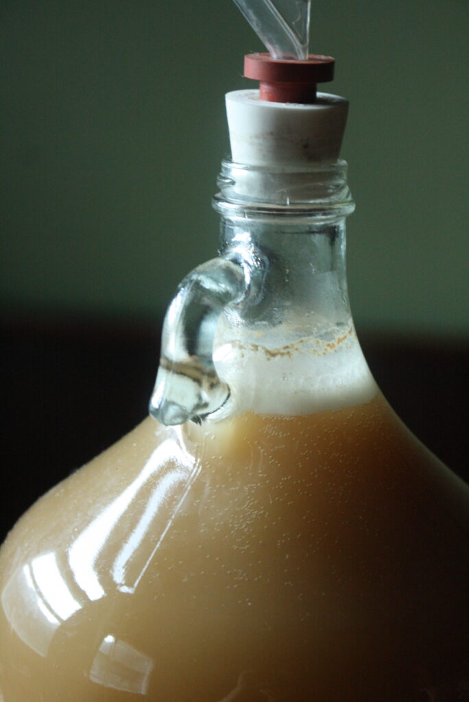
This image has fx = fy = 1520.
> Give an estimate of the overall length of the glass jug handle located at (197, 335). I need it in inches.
Approx. 2.0 inches
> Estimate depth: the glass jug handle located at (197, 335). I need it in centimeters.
Approx. 41.1 centimeters
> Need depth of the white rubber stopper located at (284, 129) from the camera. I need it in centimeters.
Approx. 41.2 centimeters
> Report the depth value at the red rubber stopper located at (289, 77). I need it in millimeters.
Approx. 414 millimeters
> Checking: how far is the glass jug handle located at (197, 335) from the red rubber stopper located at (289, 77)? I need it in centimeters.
Approx. 7.5 centimeters
